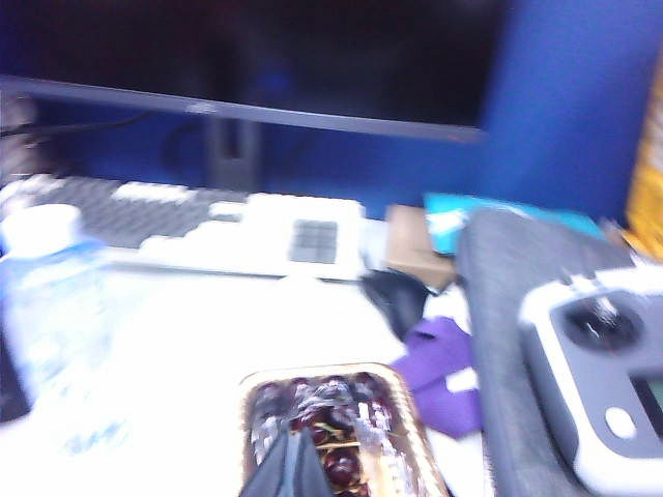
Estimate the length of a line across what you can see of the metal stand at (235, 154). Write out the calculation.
Physical size ~ 7.2 cm
Endpoints: (207, 154), (258, 154)
Size in pixels = 258 - 207 = 51 px
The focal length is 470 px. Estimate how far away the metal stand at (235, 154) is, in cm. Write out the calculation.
Distance from the camera = focal length * physical size / size in pixels = 470 * 7.2 / 51 = 66.4 cm
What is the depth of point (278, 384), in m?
0.377
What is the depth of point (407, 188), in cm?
68.6
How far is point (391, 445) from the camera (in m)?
0.342
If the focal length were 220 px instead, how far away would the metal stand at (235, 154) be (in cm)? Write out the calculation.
Distance from the camera = focal length * physical size / size in pixels = 220 * 7.2 / 51 = 31.1 cm
